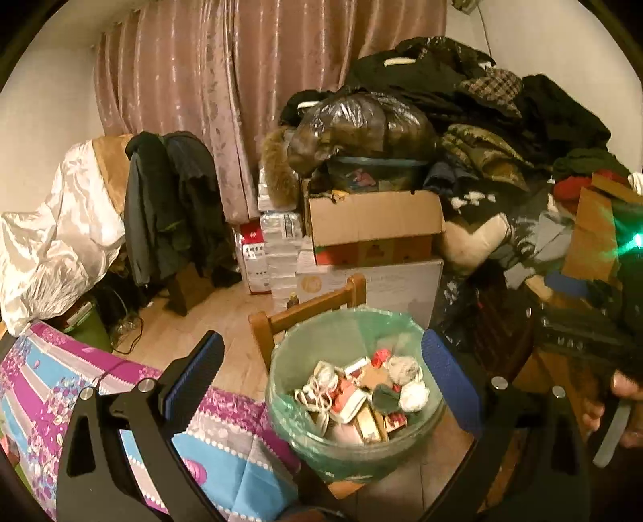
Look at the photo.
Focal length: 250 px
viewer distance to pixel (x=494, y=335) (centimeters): 67
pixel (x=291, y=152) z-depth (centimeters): 65
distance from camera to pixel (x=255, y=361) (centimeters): 100
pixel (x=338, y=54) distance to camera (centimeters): 94
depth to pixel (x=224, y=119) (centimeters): 102
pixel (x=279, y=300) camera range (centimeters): 118
